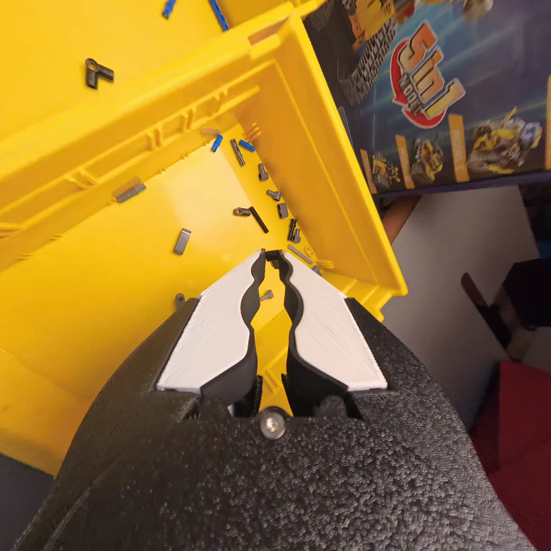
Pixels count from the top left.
how far away is the spot at (147, 89) from the camera in this shot
[centimeters] No need to be exact.
Estimated at 10 centimetres.
Say the depth of the printed toy box at (447, 89). [centimeters] No need to be exact.
I'd say 15 centimetres.
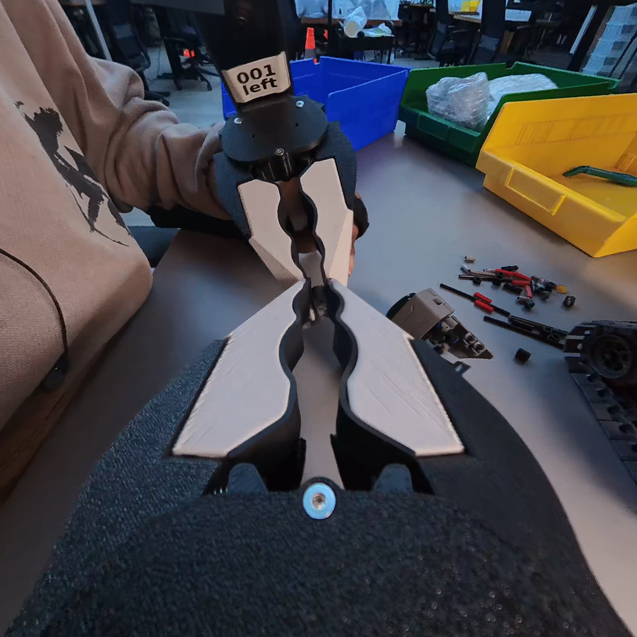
how far away is the blue bin at (351, 94) from the camera in this shot
[centimeters] No need to be exact.
Estimated at 41 centimetres.
Say the depth of the spot at (20, 223). [centimeters] No need to be exact.
I'd say 16 centimetres.
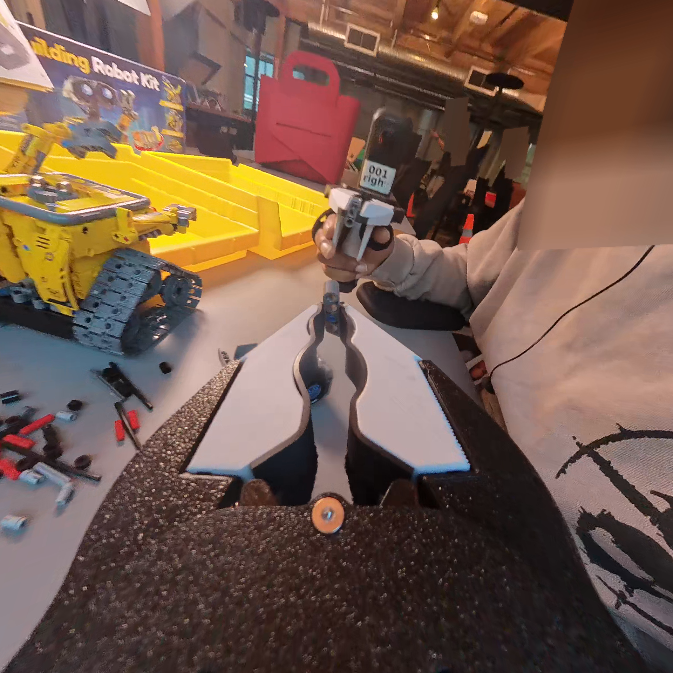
how far away is the spot at (662, 619) from the camera in this shot
[centimeters] No need to be exact.
Estimated at 15 centimetres.
Say the depth of the kit box at (109, 94). [centimeters] No need to be exact.
I'd say 49 centimetres.
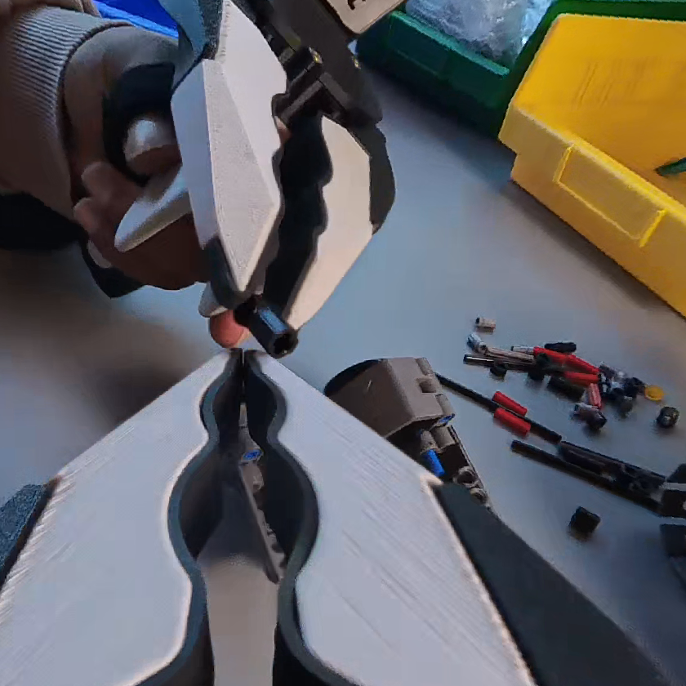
how far away is the grey block at (403, 403) from the camera in this shot
[centimeters] No need to be exact.
Estimated at 22 centimetres.
Say the depth of the small black connector at (271, 327). [centimeters] No need to be exact.
I'd say 14 centimetres.
